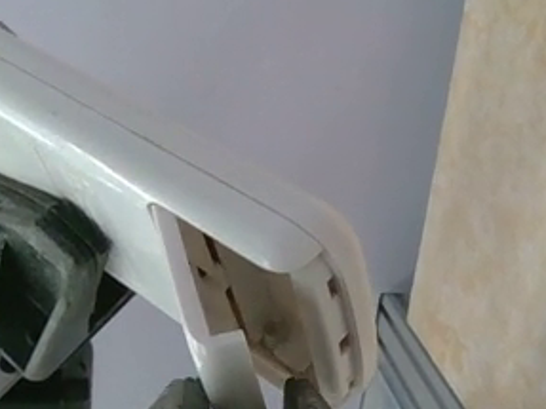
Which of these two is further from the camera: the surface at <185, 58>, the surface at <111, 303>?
the surface at <185, 58>
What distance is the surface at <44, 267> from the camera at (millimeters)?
190 millimeters
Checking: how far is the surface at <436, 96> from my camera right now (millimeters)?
723 millimeters
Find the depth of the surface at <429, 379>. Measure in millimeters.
659 millimeters
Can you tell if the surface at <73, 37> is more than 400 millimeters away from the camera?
yep
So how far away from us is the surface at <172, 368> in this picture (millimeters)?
771 millimeters
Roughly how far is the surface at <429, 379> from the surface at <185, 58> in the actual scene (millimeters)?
326 millimeters
